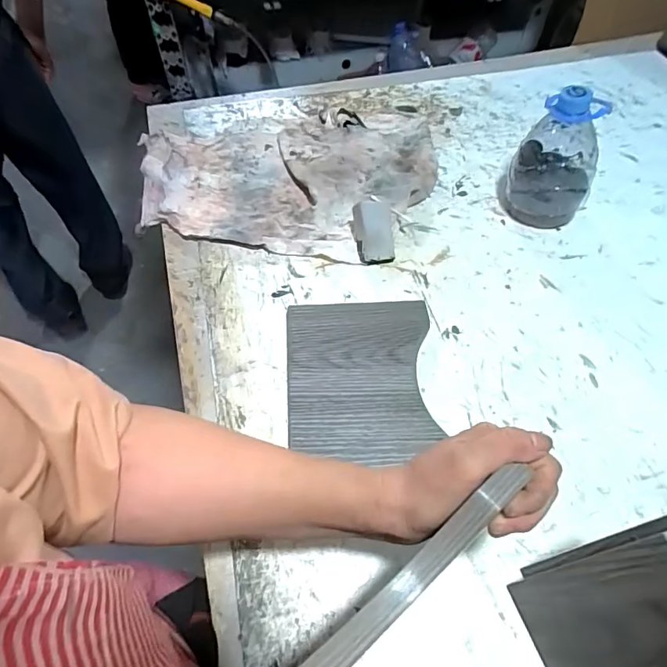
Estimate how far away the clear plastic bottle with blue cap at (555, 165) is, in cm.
52.4
